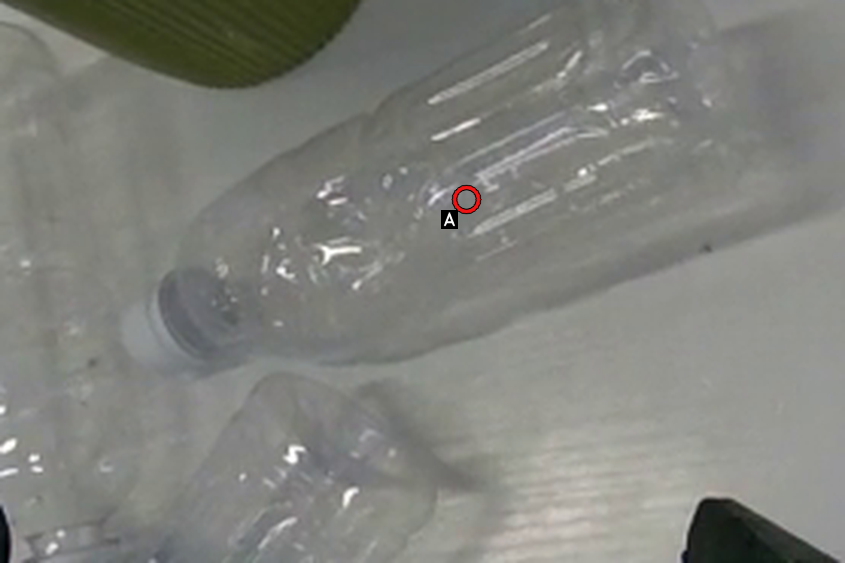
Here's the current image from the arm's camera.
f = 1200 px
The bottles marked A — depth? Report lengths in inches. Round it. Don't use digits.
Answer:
thirteen inches
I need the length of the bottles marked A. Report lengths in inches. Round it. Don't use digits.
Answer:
eight inches
